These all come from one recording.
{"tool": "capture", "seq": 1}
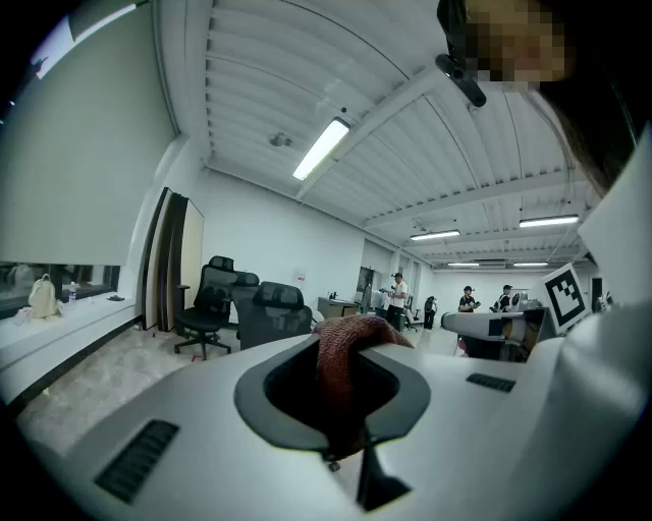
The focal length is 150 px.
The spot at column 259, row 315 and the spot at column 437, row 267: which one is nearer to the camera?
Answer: the spot at column 259, row 315
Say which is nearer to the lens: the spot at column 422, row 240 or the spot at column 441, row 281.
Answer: the spot at column 422, row 240
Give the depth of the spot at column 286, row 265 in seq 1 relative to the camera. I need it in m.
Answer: about 3.18 m
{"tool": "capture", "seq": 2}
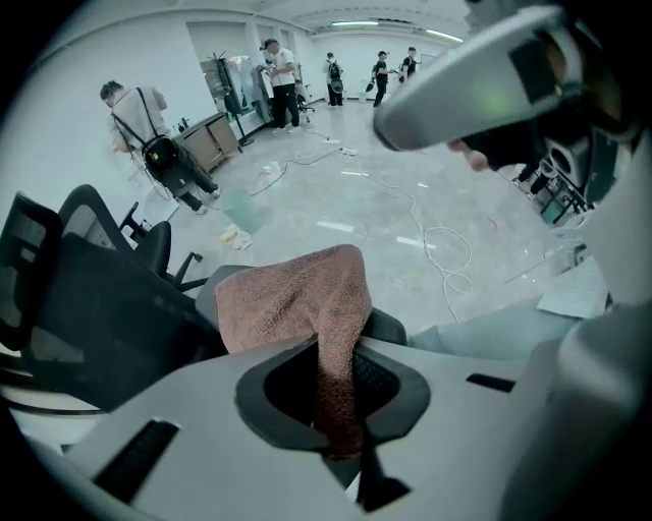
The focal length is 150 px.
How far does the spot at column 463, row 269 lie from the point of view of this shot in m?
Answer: about 0.87 m
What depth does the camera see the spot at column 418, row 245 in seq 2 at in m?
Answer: about 0.99 m
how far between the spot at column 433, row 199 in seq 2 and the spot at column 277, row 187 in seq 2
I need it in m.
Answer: about 1.52 m
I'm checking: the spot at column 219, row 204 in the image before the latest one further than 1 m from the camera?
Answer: yes
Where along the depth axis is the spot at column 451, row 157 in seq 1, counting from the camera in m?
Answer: about 1.48 m
